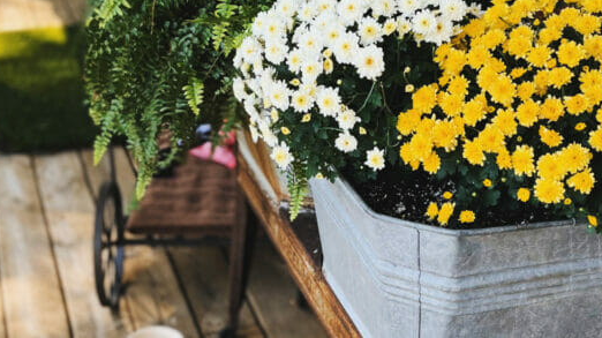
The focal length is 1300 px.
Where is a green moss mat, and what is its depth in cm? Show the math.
Location: (36, 90)
Opposite edges: (29, 30), (43, 151)
Size in the image = √((43 − 29)² + (151 − 30)²) = 122 px
Real size ≈ 34.5 cm
Distance from the camera = focal length × real size ÷ size in the image = 1300 × 34.5 ÷ 122 = 367.6 cm
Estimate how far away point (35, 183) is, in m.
3.204
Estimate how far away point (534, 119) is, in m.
1.542
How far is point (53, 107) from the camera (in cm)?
358.3
